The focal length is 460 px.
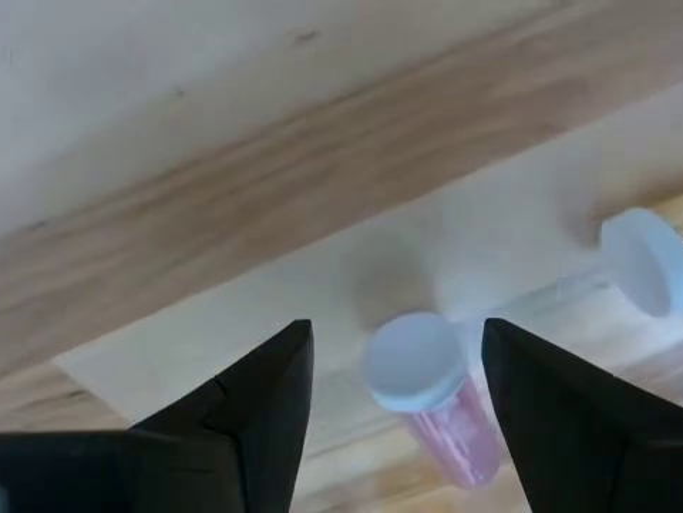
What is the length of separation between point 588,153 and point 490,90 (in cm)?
3.1

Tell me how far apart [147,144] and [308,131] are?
3.2cm

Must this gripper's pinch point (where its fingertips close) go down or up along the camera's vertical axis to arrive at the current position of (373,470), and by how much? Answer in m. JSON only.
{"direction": "down", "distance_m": 0.061}

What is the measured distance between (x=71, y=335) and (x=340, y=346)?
0.070 m

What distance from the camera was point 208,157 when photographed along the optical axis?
0.315 ft

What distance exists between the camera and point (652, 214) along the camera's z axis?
10.1cm

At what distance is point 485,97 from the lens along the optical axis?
3.74 inches

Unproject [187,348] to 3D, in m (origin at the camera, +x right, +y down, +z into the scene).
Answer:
(-0.042, 0.025, 0.126)

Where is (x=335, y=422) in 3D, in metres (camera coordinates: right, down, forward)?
(-0.002, 0.055, 0.153)

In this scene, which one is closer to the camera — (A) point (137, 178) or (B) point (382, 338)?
(A) point (137, 178)

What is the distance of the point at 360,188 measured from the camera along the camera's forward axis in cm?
10.4

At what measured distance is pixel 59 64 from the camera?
83 millimetres

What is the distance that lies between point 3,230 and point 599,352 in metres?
0.169

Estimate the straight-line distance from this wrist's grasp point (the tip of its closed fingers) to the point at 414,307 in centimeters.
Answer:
2.0

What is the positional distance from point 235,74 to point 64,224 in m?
0.050

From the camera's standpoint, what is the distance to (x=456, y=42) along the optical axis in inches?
3.48

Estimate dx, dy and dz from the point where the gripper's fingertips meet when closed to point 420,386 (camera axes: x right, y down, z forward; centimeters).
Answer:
(0.6, 1.2, 0.2)

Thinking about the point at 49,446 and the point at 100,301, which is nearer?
the point at 49,446

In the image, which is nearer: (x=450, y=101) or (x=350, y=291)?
(x=450, y=101)

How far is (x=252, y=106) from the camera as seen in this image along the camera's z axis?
9.1cm

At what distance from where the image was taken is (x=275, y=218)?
0.106 m

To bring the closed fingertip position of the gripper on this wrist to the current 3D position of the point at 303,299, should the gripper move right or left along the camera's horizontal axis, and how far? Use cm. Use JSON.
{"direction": "left", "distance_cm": 2.3}

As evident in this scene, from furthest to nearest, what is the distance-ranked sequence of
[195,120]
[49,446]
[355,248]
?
[355,248]
[195,120]
[49,446]

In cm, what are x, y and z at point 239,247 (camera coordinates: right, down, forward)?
(-2.4, -0.2, 10.9)

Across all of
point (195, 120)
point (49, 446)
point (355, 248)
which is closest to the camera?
point (49, 446)

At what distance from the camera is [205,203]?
0.334ft

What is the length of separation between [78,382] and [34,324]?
23 millimetres
